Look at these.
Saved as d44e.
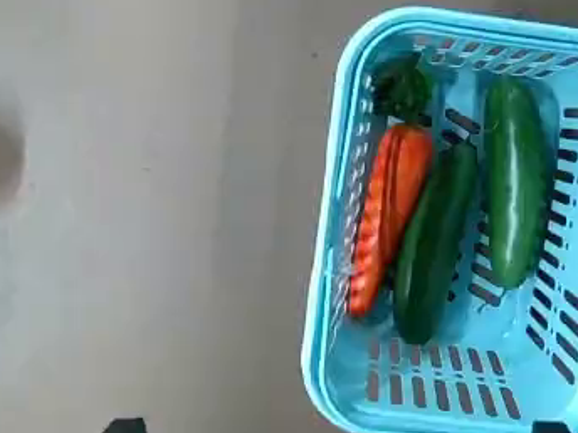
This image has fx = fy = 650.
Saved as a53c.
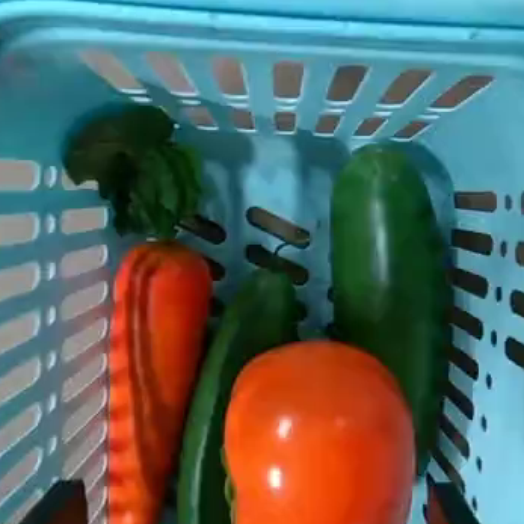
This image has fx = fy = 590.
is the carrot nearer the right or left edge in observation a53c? Left
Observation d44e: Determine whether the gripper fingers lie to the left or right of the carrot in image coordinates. Left
